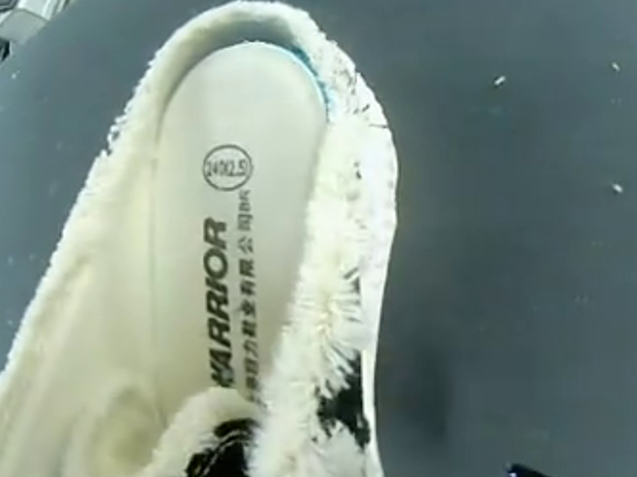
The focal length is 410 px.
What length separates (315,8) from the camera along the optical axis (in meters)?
0.139

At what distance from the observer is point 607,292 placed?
0.338 ft

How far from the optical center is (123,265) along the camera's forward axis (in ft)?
0.336

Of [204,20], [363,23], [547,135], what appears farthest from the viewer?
[363,23]

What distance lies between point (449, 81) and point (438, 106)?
0.033ft

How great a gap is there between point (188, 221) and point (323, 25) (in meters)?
0.086

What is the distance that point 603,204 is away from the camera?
105mm

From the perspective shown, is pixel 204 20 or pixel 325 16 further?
pixel 325 16

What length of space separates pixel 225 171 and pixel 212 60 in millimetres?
30

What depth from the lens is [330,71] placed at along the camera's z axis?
3.18 inches

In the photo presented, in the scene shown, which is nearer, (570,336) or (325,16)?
(570,336)

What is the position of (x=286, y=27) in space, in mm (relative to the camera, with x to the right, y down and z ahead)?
(-10, -50, 87)

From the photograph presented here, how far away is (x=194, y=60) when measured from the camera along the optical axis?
0.097m

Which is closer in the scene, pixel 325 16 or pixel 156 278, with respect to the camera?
pixel 156 278

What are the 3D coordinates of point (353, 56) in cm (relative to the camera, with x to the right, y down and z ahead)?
(0.8, -6.4, 13.3)

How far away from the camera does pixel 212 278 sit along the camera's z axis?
0.105 meters

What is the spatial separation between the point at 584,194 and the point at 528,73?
1.78 inches

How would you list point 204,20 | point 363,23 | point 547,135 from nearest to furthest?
point 204,20
point 547,135
point 363,23

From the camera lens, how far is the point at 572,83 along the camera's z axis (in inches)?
4.37

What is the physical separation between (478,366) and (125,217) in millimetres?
113

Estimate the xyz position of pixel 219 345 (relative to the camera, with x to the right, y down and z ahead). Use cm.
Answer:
(-2.8, 2.8, 10.6)

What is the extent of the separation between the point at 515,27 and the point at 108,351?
160mm

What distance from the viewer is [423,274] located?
120 mm
